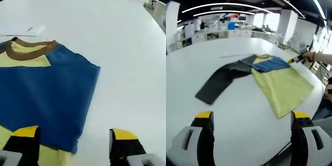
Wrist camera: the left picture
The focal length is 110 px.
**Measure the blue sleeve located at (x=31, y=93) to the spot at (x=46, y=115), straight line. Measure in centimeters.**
4.6 centimeters.

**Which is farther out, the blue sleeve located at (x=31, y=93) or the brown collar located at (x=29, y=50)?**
The brown collar.

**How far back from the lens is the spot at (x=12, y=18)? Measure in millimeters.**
339 millimeters.

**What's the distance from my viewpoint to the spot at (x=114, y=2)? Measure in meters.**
0.500 meters.

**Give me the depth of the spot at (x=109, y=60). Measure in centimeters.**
22.7 centimeters.

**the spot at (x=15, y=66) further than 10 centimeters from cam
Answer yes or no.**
Yes.

